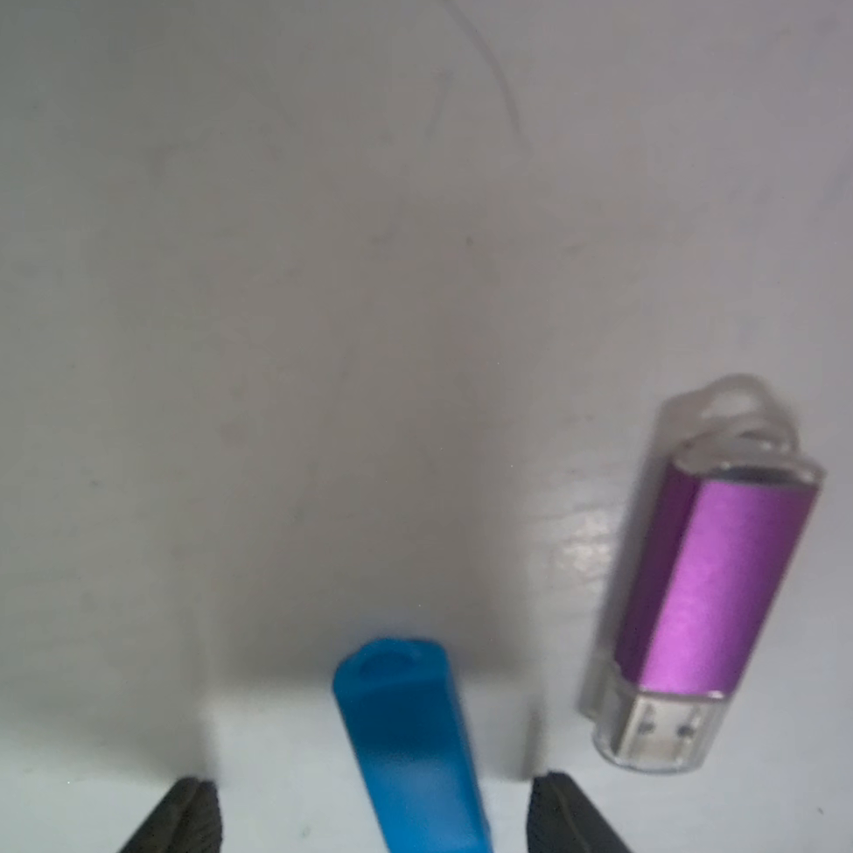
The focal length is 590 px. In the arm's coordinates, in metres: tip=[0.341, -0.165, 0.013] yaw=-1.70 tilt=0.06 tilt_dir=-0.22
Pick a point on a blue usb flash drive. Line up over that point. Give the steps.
Blue usb flash drive: at (397, 697)
Where the gripper would land: (382, 804)
Error right in the image ≈ 0.002 m
Error up in the image ≈ 0.022 m
Image right, in the arm's axes = (cos(yaw), sin(yaw)) = (cos(-1.70), sin(-1.70)) = (-0.129, -0.992)
Image up, in the arm's axes = (-sin(yaw), cos(yaw)) = (0.992, -0.129)
Move = error right · image right + error up · image up = 0.002 · (-0.129, -0.992) + 0.022 · (0.992, -0.129) = (0.022, -0.005) m
New position = tip + move = (0.341, -0.165) + (0.022, -0.005) = (0.363, -0.170) m
Length of the move = √(0.022² + (-0.005)²) = 0.023 m
Already lined up (within 0.02 m)? 0.023 ≥ 0.02, so no
